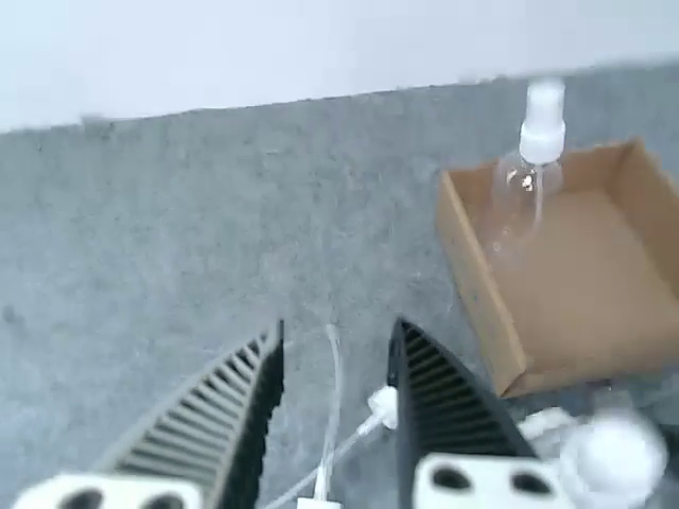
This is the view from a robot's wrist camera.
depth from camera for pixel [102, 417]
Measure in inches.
11.6 inches
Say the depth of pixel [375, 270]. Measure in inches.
13.1 inches
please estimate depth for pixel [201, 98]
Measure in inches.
17.4 inches
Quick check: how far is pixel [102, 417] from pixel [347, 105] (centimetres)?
29.8 centimetres
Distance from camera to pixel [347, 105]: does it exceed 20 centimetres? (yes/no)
yes
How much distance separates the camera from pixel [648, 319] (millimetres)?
306 millimetres
